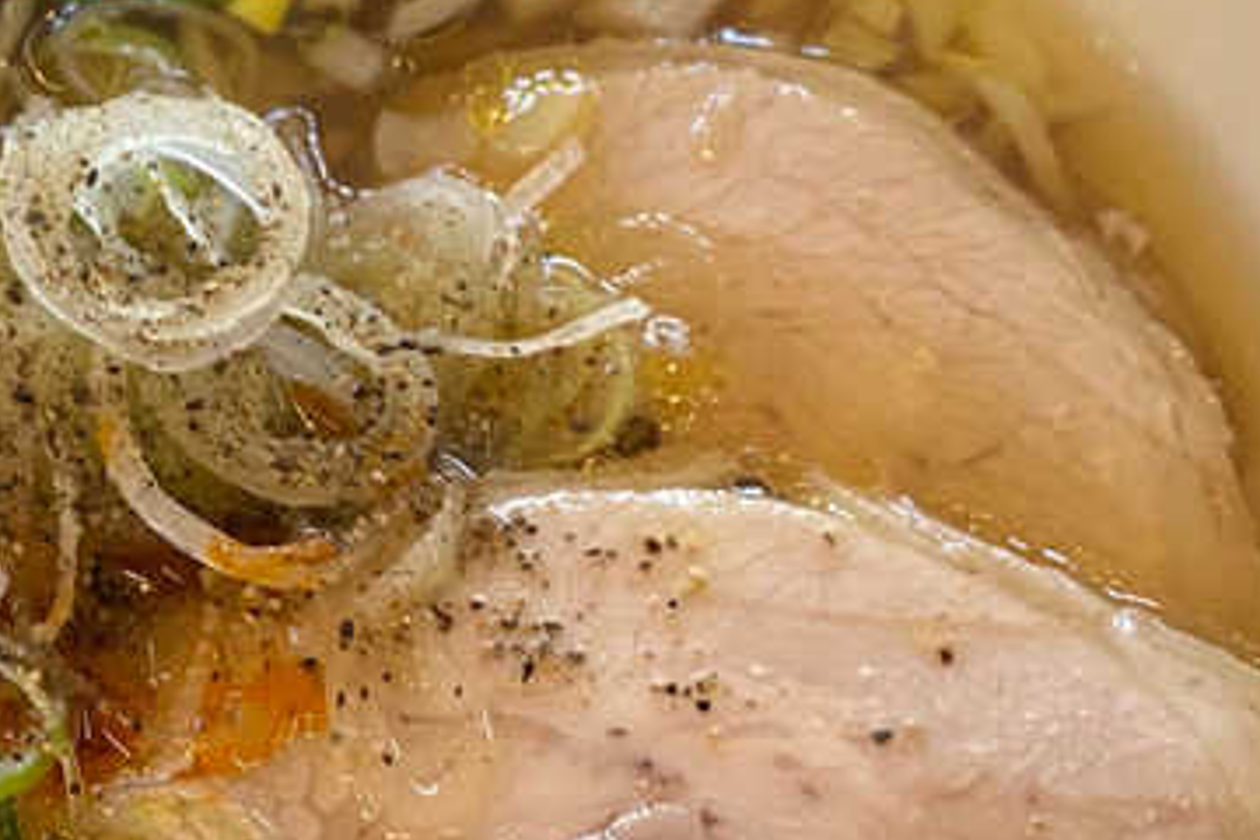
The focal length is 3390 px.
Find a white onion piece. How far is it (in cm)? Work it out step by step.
Position in the image: (103, 197)
Edges: (1, 187), (309, 257)
Apparent size = √((309 - 1)² + (257 - 187)²) = 316 px
Real size ≈ 2.2 cm
Distance = focal length · real size / apparent size = 3390 · 2.2 / 316 = 23.6 cm
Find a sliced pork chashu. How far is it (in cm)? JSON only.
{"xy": [761, 729], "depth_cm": 22.9}
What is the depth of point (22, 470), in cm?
23.1
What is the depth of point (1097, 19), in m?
0.247
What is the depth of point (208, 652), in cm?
23.2
